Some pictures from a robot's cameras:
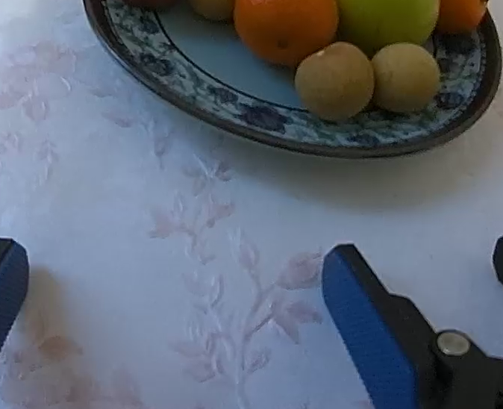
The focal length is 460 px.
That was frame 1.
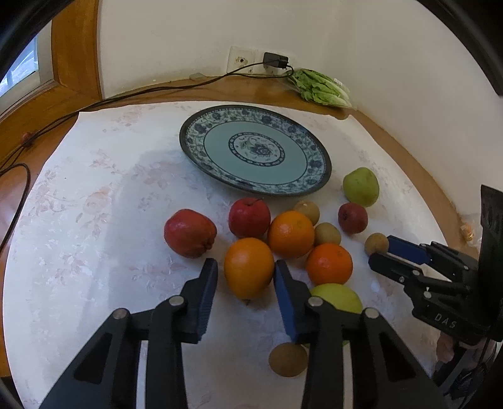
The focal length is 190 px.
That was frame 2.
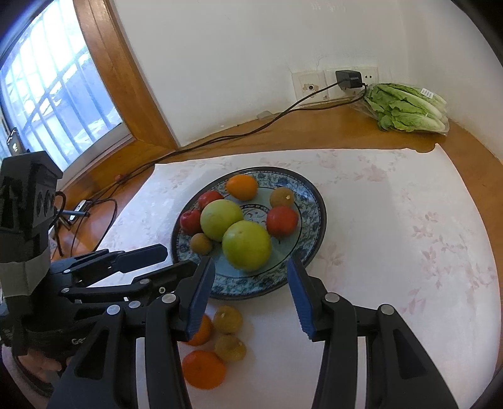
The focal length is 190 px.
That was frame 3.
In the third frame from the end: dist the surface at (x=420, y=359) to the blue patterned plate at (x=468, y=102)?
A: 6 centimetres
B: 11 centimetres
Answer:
B
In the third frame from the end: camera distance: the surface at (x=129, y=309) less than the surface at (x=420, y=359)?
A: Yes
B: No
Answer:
B
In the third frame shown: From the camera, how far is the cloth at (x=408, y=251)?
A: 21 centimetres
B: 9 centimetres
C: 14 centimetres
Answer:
C
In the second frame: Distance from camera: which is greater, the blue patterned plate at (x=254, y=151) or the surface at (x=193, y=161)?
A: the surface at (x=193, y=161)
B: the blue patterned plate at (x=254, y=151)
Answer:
B
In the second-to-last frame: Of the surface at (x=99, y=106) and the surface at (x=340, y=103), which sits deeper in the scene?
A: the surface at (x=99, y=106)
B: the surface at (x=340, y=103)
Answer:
B
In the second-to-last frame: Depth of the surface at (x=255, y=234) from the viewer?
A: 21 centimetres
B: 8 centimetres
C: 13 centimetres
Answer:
C
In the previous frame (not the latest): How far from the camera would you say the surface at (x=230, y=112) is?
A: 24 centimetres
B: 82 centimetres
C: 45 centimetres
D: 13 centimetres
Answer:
A
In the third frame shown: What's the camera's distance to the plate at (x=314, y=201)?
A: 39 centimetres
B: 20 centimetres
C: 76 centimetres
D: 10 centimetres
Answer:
B
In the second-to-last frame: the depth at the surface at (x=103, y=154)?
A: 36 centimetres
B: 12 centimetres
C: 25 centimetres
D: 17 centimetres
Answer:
D
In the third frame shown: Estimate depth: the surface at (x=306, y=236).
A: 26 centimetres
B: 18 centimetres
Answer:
B
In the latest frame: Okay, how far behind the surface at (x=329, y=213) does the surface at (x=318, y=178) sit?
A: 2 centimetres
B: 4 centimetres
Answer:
B
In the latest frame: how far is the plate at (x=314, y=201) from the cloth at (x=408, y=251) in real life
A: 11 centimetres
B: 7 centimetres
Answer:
A
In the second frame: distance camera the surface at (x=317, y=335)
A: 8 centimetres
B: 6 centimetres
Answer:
B
